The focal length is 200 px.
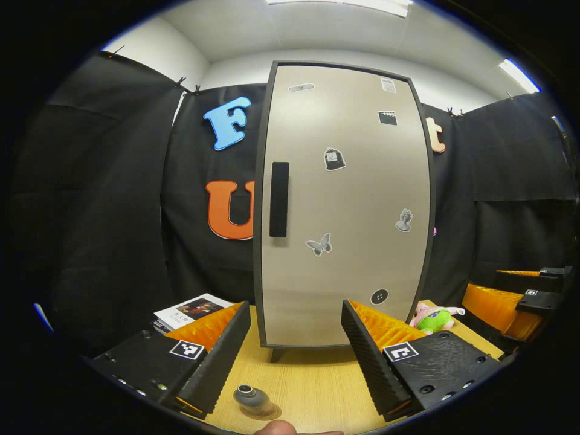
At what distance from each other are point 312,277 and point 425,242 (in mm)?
266

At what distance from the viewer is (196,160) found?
0.831 m

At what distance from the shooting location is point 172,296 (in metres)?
0.803

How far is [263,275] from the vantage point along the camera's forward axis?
1.172ft

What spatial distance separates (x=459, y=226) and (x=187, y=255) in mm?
1459

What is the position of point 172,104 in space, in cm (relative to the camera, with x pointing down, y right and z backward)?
(-68.2, -64.3, -72.1)

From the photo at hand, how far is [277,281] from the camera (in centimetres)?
35.7

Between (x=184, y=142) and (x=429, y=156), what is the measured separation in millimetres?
1031

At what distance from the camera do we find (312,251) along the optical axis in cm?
35.2

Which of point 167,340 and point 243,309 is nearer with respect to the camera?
point 167,340

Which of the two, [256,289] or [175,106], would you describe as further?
[175,106]

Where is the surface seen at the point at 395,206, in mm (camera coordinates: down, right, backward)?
(-26, 211, -346)

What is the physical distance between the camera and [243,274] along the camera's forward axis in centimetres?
80.4

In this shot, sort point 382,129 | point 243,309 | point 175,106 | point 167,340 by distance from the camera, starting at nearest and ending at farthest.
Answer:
point 167,340, point 243,309, point 382,129, point 175,106

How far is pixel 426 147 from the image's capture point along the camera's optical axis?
1.106ft

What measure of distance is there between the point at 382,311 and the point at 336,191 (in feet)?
1.061

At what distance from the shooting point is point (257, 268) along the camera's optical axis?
0.357m

